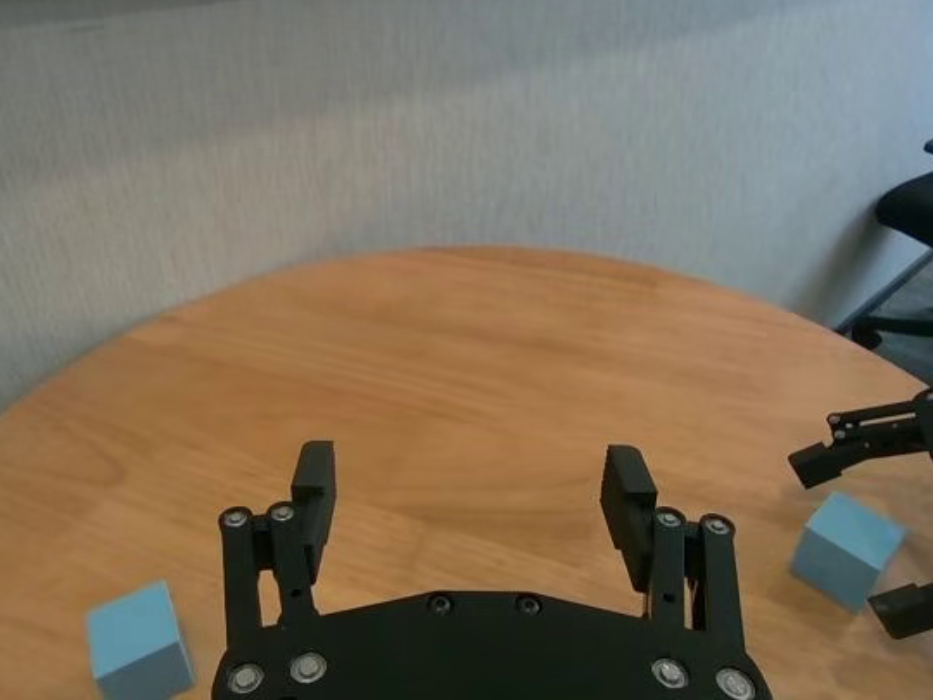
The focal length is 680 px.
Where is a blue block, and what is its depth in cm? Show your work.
Position in the image: (137, 649)
Endpoints: (93, 661), (180, 635)
Size in the image = √((180 - 93)² + (661 - 635)²) = 91 px
Actual size ≈ 3.1 cm
Distance = focal length × actual size / size in the image = 680 × 3.1 / 91 = 23.2 cm
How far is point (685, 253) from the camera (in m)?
1.02
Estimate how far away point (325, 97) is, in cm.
53.4
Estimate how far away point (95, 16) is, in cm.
41.0
